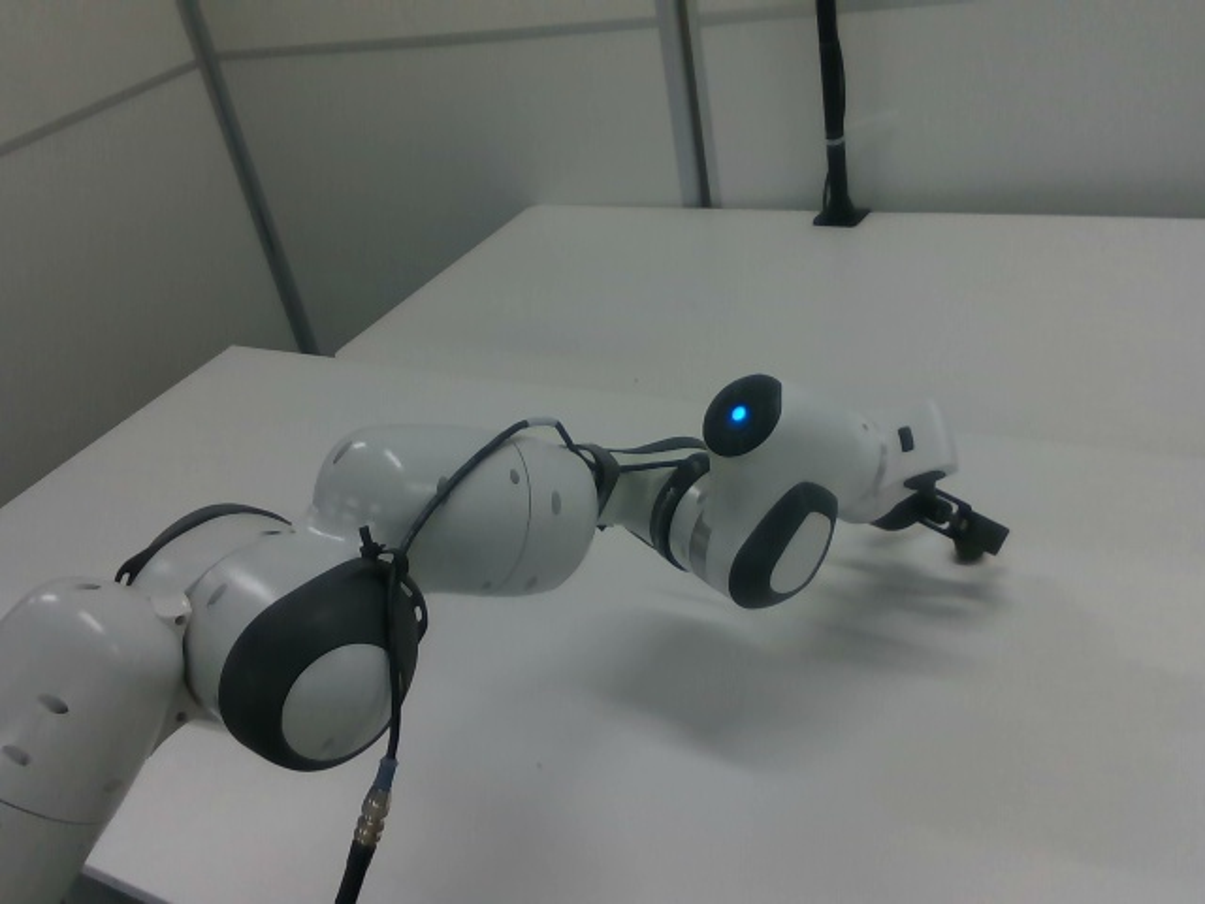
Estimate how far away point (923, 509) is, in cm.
97.8
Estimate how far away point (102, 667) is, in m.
0.58
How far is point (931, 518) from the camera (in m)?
0.99
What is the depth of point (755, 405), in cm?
84.5
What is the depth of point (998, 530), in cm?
99.4
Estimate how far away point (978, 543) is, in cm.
98.6
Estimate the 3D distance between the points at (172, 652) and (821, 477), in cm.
48.3
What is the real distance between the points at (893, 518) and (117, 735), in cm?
63.3
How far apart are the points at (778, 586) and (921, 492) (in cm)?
17.9
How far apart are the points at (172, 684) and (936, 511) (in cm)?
64.5
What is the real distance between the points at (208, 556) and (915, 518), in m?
0.59
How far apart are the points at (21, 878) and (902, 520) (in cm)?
69.8
